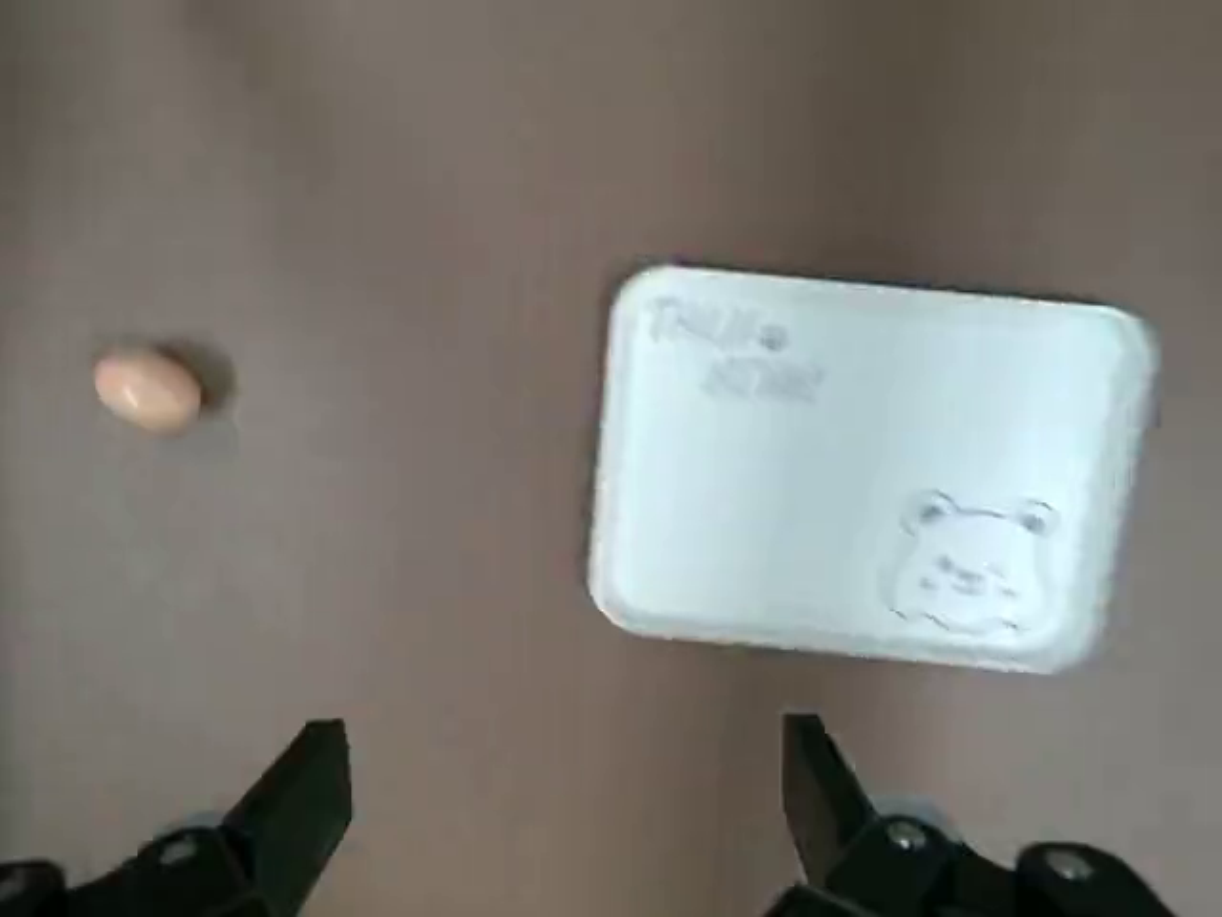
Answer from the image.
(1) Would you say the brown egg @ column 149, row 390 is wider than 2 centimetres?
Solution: yep
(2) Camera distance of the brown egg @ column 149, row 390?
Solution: 42.7 centimetres
